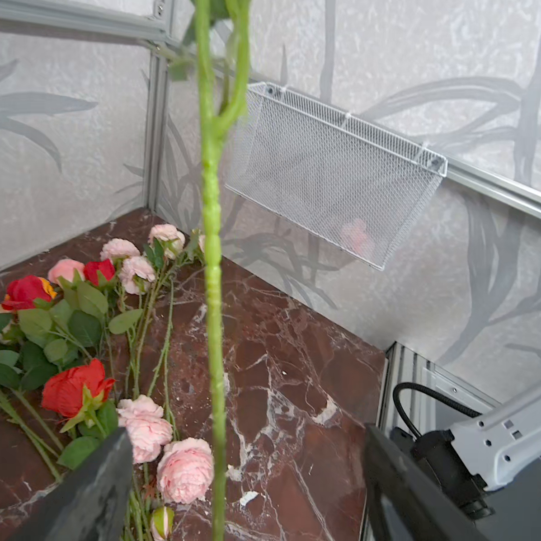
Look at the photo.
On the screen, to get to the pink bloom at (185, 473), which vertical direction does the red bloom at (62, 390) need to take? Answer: Down
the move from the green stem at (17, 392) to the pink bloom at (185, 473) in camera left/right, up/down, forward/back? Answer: Right: 224 mm, down: 78 mm, back: 31 mm
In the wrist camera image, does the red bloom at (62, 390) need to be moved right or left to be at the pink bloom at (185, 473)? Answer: Right
